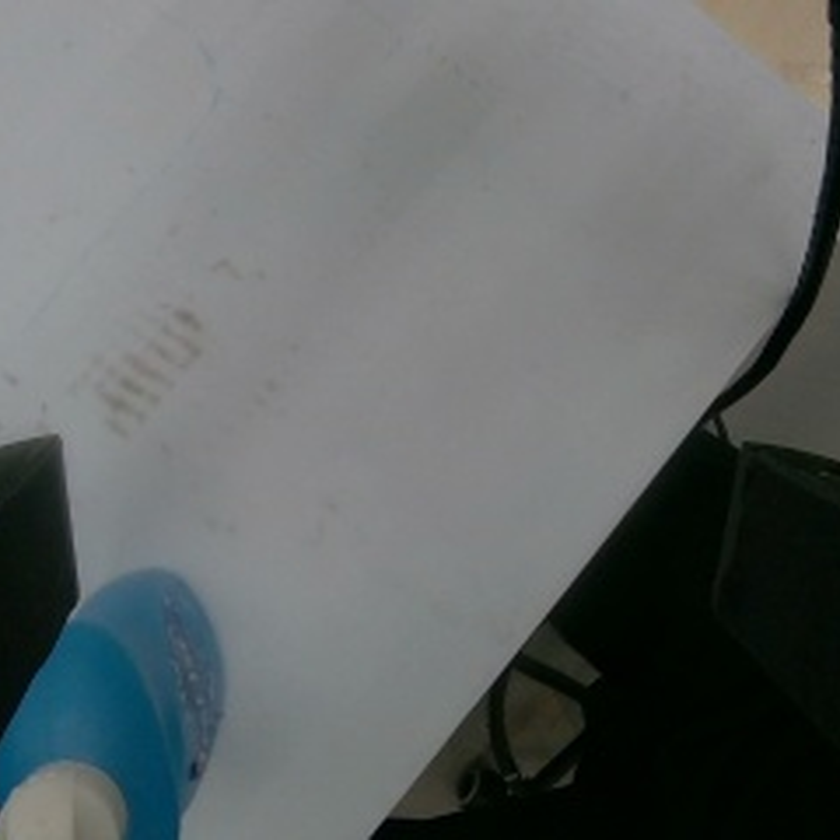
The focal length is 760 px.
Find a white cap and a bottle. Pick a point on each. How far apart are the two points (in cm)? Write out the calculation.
White cap: pixel (64, 806), depth ≈ 19.4 cm
Bottle: pixel (99, 757), depth ≈ 21.2 cm
Difference across the image ≈ 0.6 cm
Depth difference = 21.2 - 19.4 = 1.8 cm
Total distance = √(difference across the image² + depth difference²) = √(0.6² + 1.8²) = 1.9 cm
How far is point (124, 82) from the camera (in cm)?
39.9
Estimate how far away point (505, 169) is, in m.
0.405
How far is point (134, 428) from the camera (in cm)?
38.9
